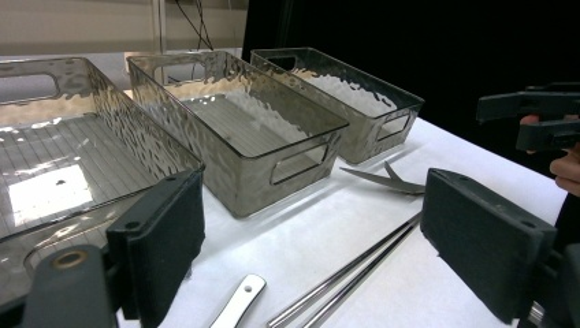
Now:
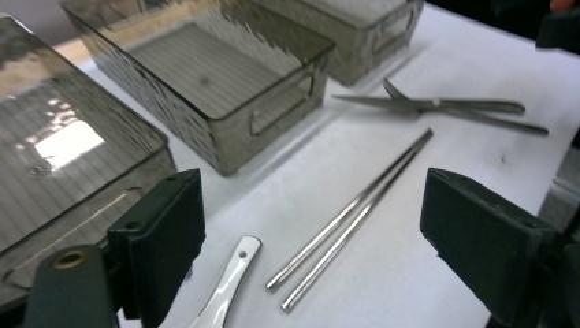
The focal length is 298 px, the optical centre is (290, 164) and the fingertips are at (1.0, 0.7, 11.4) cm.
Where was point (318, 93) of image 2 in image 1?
[328, 163]
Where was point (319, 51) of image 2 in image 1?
[335, 127]
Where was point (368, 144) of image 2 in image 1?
[370, 213]
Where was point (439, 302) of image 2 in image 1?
out of view
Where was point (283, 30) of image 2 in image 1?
[305, 109]
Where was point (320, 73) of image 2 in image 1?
[334, 144]
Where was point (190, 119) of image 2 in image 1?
[220, 158]
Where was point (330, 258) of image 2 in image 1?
[332, 308]
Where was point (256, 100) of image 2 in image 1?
[282, 150]
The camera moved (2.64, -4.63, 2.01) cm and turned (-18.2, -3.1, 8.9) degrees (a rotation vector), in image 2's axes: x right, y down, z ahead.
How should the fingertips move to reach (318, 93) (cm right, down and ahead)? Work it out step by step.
In image 1: (328, 163)
Lens distortion: small
Without the rotation = (328, 163) rotated by (18.2, 3.1, -8.9) degrees = (339, 57)
Shift in y = 57 − 93 = -36 px
Pixels from centre = 57 − 164 = -107 px
Depth = (focal length × move down − pixels from centre × move ahead) ÷ shift = (298 × (-4.63) − (-107) × 2.01) ÷ (-36) = (-1379.74 − (-215.07)) ÷ (-36) = -1164.67 ÷ (-36) = 32.4 cm
Right of the camera = (x − centre x) × depth ÷ focal length = (318 − 290) × 32.4 ÷ 298 = 3.0 cm
Down from the camera = (y − centre y) × depth ÷ focal length = (93 − 164) × 32.4 ÷ 298 = -7.7 cm
Offset = (right, down, depth) − fingertips = (3.0, -7.7, 32.4) − (1.0, 0.7, 11.4) = (2.0, -8.4, 21.0) cm
Between the fingers? no
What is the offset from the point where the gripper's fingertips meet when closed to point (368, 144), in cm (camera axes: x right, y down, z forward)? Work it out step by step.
In image 1: (370, 213)
Lens distortion: small
Without the rotation = (370, 213) rotated by (18.2, 3.1, -8.9) degrees = (387, 103)
Shift in y = 103 − 144 = -41 px
Pixels from centre = 103 − 164 = -61 px
Depth = (focal length × move down − pixels from centre × move ahead) ÷ shift = (298 × (-4.63) − (-61) × 2.01) ÷ (-41) = (-1379.74 − (-122.61)) ÷ (-41) = -1257.13 ÷ (-41) = 30.7 cm
Right of the camera = (x − centre x) × depth ÷ focal length = (368 − 290) × 30.7 ÷ 298 = 8.0 cm
Down from the camera = (y − centre y) × depth ÷ focal length = (144 − 164) × 30.7 ÷ 298 = -2.1 cm
Offset = (right, down, depth) − fingertips = (8.0, -2.1, 30.7) − (1.0, 0.7, 11.4) = (7.0, -2.8, 19.3) cm
Between the fingers? no
